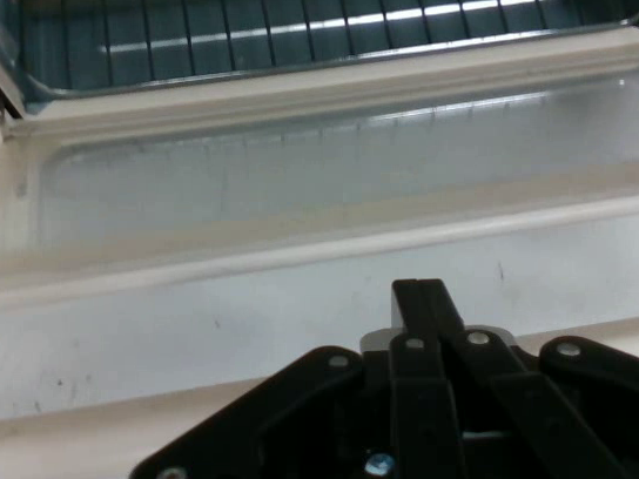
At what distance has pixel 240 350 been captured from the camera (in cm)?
40.0

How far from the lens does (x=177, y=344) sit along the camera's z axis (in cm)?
40.0

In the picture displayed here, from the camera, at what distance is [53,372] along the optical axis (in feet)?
1.283

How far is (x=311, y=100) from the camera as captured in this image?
1.424 ft

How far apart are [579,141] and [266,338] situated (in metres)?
0.233

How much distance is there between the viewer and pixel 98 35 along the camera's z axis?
0.434 m

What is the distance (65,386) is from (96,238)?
86 millimetres

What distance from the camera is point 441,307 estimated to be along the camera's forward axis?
0.172 metres

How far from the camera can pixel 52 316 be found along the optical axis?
0.400 metres

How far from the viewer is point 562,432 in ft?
0.360

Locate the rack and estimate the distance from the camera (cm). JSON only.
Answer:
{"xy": [281, 15], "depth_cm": 44.2}

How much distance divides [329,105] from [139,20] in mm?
129

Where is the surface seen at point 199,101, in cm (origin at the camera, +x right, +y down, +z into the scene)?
(-7.0, -8.1, 41.5)

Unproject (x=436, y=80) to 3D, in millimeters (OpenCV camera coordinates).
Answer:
(73, -99, 445)

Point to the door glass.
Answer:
(341, 169)

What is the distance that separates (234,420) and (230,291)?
29.0 cm
